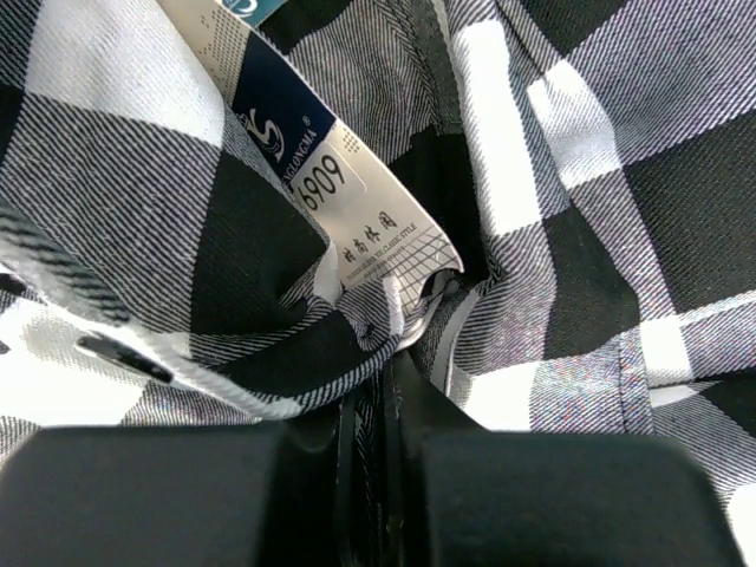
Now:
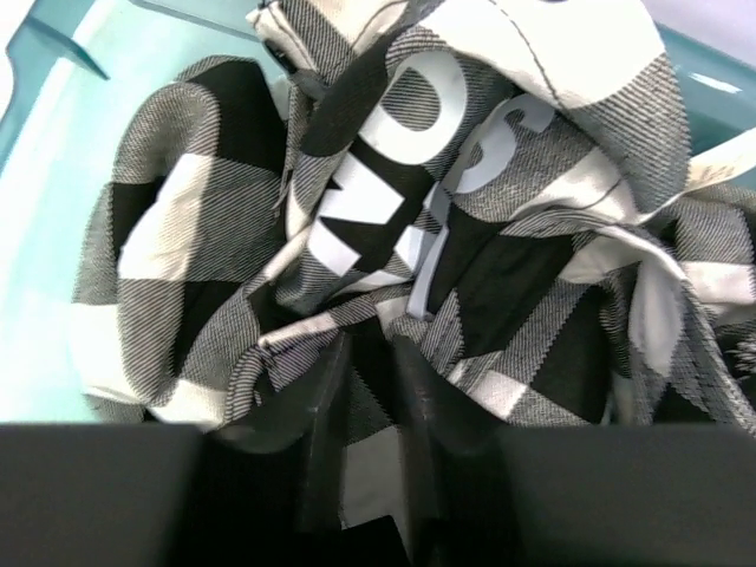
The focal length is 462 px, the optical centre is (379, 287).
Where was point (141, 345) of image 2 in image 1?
out of view
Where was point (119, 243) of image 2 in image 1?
out of view
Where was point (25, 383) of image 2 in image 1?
out of view
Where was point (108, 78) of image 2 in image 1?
out of view
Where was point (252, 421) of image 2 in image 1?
on the gripper
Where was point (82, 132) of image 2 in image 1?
out of view
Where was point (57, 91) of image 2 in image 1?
out of view
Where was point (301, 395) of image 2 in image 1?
on the gripper
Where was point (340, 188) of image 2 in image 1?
out of view
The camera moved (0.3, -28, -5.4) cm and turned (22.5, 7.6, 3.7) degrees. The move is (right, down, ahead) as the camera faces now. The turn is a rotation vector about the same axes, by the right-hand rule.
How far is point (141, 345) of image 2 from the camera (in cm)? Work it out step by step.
In image 1: out of view, so can't triangulate
Depth by eye ~ 14.1 cm
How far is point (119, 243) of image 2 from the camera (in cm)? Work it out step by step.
In image 1: out of view, so can't triangulate
Depth by eye ~ 13.6 cm
